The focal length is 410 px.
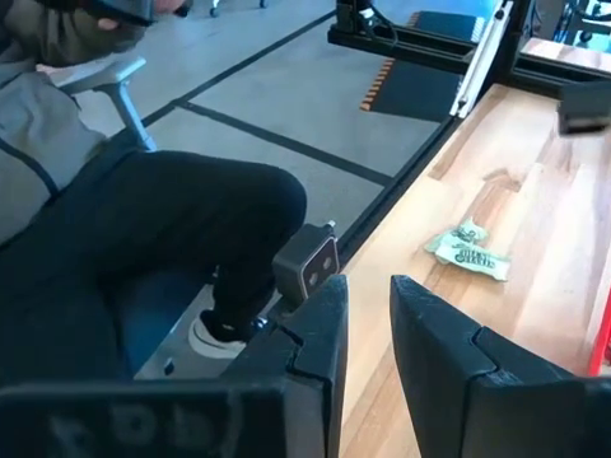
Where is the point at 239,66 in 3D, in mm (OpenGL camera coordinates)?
(-385, 969, -2507)

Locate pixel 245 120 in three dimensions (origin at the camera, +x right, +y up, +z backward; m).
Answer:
(-0.293, 0.537, -2.075)

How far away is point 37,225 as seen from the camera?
607 mm

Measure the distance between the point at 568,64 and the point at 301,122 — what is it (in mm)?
1550

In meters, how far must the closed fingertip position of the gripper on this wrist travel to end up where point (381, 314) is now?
0.220

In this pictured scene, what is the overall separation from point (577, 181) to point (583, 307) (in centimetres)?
16.3

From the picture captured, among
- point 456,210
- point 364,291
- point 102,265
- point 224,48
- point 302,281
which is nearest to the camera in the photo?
point 302,281

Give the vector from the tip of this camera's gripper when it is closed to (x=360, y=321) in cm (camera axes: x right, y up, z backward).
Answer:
(2.4, -5.3, -20.8)

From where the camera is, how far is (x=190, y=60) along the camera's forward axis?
2614 millimetres

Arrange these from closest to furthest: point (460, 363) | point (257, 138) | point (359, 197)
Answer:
1. point (460, 363)
2. point (359, 197)
3. point (257, 138)

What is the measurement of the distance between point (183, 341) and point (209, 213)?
648 millimetres

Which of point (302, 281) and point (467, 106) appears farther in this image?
point (467, 106)

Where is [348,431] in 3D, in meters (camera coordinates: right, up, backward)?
(0.028, -0.129, -0.263)

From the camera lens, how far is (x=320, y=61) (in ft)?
8.115

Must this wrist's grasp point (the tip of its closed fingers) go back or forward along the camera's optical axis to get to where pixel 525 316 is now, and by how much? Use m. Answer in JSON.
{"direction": "forward", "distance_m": 0.199}

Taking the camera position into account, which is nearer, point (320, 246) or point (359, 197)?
point (320, 246)

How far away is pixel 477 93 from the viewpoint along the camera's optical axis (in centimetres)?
51.1

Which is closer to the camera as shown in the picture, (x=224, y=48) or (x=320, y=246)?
(x=320, y=246)

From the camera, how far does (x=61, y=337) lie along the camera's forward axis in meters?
0.557

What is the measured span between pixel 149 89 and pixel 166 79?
130mm

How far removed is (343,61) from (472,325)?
8.503 ft

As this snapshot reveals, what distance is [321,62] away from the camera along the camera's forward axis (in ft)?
8.066

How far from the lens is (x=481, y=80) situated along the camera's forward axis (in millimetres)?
506

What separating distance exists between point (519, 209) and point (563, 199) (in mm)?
50

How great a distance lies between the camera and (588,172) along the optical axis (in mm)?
415

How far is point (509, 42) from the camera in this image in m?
0.505

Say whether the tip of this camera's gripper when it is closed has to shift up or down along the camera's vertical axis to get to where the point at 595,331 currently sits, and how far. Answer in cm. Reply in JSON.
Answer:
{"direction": "down", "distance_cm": 5.9}
